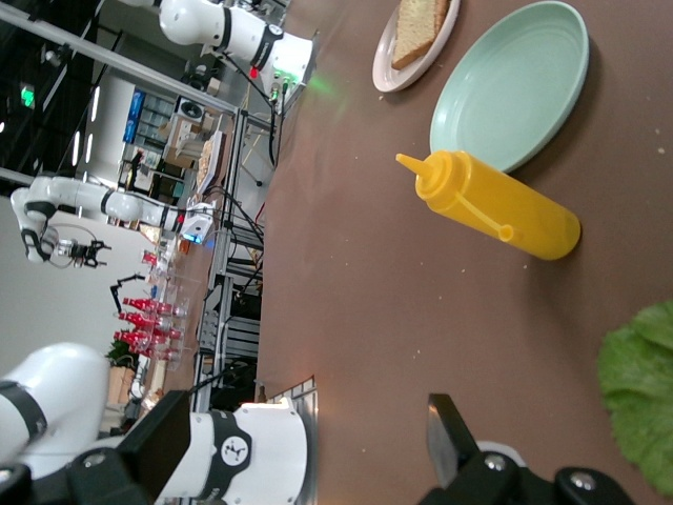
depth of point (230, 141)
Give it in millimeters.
Close to 2028mm.
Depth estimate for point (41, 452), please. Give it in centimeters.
Maybe 45.5cm.
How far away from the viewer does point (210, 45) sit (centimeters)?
Somewhere near 107.9cm.
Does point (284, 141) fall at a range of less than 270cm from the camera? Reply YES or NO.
YES.
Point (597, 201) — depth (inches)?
Roughly 13.3in from the viewpoint.
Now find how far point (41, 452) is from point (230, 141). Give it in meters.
About 1.771m, straight-line.
